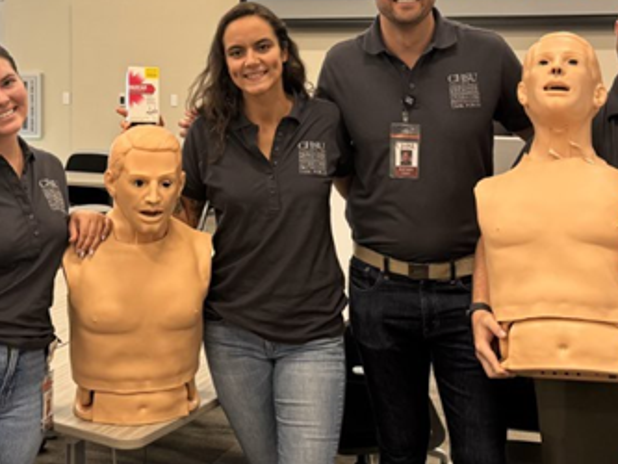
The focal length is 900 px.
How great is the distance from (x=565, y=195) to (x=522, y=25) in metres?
5.41

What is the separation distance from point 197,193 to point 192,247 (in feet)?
0.52

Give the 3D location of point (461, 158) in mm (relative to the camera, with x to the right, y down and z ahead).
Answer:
(347, -169, 2098)

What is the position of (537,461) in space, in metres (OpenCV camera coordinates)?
(0.62, 0.63, 2.53)

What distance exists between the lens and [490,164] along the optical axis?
7.16 feet

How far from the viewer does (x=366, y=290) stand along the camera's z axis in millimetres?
2149

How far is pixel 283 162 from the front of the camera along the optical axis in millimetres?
2062

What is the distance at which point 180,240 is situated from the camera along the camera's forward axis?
7.05 feet

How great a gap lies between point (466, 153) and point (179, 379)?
871 millimetres

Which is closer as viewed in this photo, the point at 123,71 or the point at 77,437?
the point at 77,437

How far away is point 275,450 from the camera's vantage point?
211cm

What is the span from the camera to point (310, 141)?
208cm

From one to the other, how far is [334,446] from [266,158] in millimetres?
678

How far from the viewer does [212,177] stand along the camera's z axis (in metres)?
2.09

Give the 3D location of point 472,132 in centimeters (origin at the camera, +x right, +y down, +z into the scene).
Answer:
(38, -23, 211)

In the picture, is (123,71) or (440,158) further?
(123,71)

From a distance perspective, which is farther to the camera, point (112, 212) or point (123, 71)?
point (123, 71)

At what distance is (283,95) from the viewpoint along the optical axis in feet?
6.99

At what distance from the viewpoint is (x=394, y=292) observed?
2097 mm

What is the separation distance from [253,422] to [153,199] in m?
0.57

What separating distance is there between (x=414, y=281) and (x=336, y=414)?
1.17 feet
